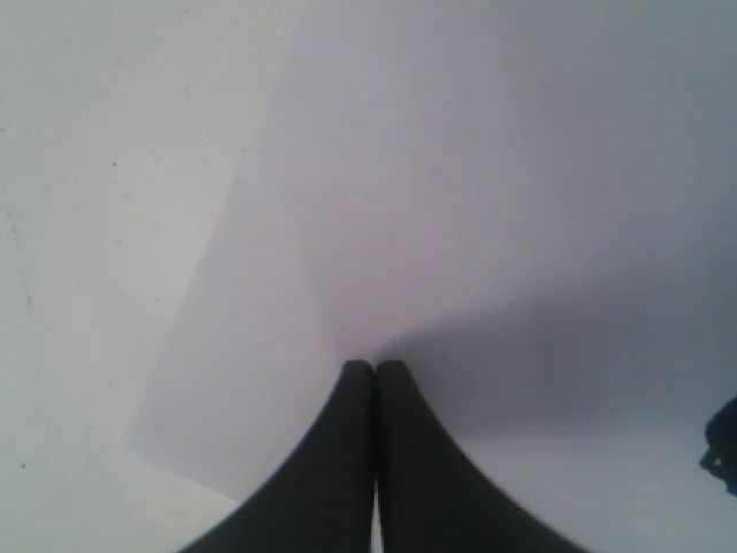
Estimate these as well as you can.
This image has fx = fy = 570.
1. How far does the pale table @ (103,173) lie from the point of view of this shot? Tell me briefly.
Roughly 0.118 m from the viewpoint.
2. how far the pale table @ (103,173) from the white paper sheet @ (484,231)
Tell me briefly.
Best guess: 0.079 m.
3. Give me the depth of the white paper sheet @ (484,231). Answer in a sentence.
I'd say 0.116 m.
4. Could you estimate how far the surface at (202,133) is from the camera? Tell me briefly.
Close to 0.116 m.
